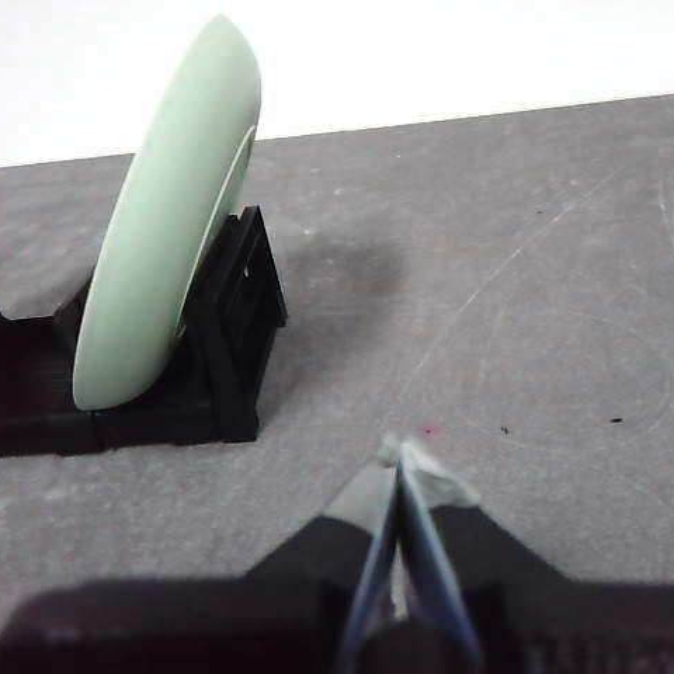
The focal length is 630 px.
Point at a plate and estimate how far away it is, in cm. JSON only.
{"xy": [187, 169], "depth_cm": 23.4}
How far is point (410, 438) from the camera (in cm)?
30.5
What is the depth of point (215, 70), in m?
0.251
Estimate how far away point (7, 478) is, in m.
0.313
